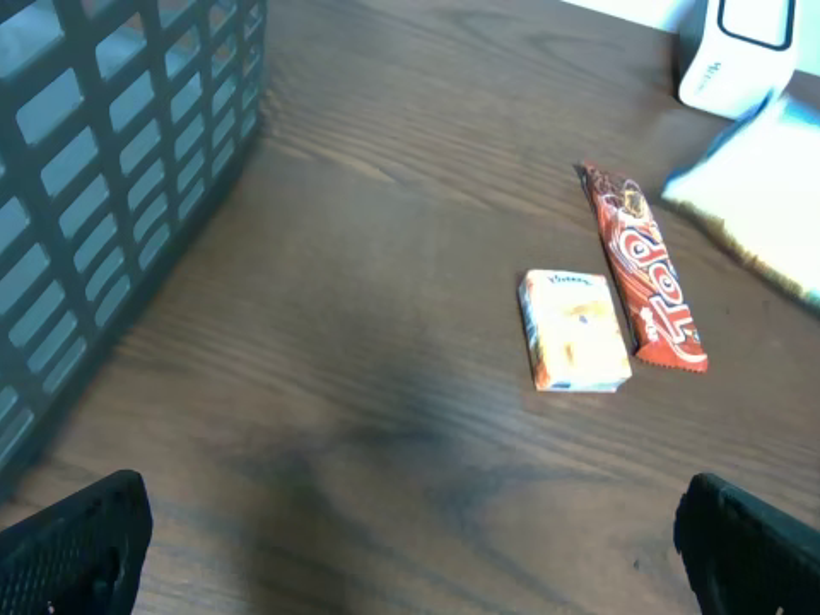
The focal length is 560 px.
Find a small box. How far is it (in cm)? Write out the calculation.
Pixel: (571, 325)
Opposite edges: (564, 271), (585, 391)
Apparent size = sqrt((585 - 564)^2 + (391 - 271)^2) = 122 px
Actual size ≈ 7.6 cm
Depth = focal length * actual size / apparent size = 560 * 7.6 / 122 = 34.9 cm
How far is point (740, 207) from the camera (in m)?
0.417
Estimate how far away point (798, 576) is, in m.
0.068
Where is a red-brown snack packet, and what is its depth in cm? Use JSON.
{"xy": [658, 313], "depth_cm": 35.8}
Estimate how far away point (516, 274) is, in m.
0.377
